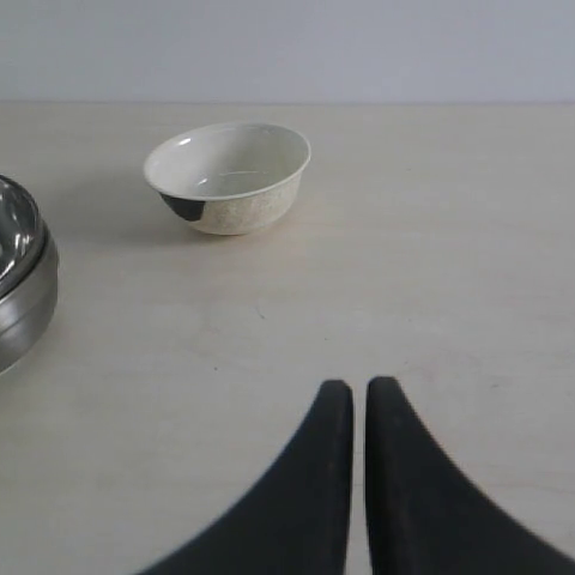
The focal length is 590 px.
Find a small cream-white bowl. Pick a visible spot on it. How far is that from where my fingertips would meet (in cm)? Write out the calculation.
Where the fingertips would meet: at (358, 420), depth ≈ 12.0 cm
Small cream-white bowl: at (228, 179), depth ≈ 50.2 cm
Ahead = object depth - fingertip depth = 50.2 - 12.0 = 38.2 cm
Right of the fingertips ≈ -11.3 cm
Down from the fingertips ≈ -10.4 cm
Distance = √(ahead² + right² + down²) = √(38.2² + (-11.3)² + (-10.4)²) = 41.2 cm
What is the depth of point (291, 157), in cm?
47.3
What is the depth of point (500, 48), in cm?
60.7
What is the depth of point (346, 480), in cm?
7.9
